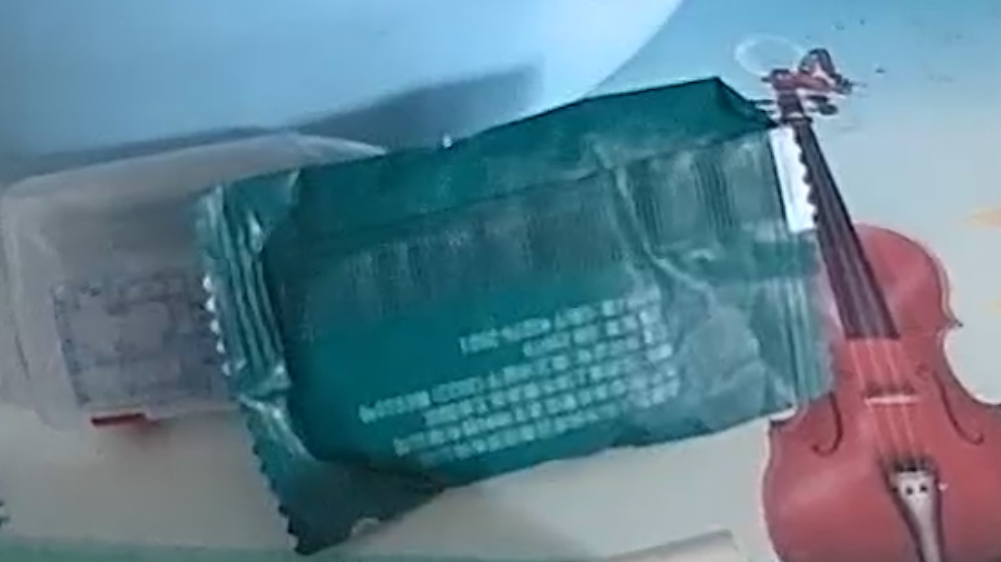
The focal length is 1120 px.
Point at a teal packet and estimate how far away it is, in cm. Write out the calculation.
Pixel: (593, 276)
Edge pixels: (229, 380), (808, 208)
Span in pixels = sqrt((808 - 229)^2 + (380 - 208)^2) = 604 px
True span: about 8.5 cm
Depth = focal length * true span / span in pixels = 1120 * 8.5 / 604 = 15.8 cm
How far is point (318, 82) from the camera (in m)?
0.16
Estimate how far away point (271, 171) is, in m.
0.14
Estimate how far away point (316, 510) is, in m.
0.15
